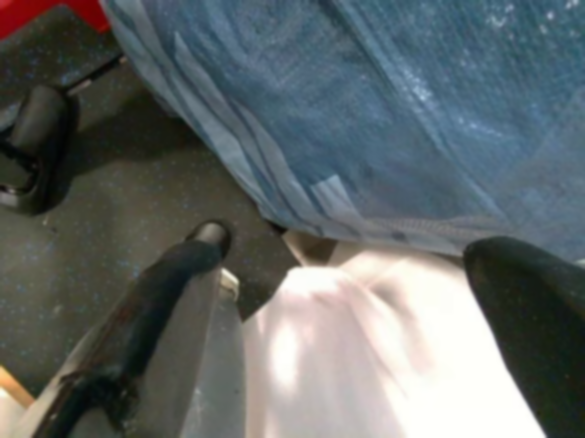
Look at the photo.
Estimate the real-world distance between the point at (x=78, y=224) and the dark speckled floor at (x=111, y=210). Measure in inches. About 2.2 inches
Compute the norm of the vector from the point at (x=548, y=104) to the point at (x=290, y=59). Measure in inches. About 4.0 inches
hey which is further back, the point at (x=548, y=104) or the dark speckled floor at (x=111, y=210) The dark speckled floor at (x=111, y=210)
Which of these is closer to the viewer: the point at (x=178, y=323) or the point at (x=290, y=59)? The point at (x=178, y=323)
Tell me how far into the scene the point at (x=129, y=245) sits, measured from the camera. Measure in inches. About 24.1 inches
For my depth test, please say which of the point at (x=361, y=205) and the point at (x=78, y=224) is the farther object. The point at (x=78, y=224)
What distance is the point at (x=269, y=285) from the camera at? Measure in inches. About 26.1 inches
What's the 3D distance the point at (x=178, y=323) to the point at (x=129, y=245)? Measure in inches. About 23.6 inches
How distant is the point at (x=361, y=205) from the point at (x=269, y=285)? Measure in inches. About 18.3 inches
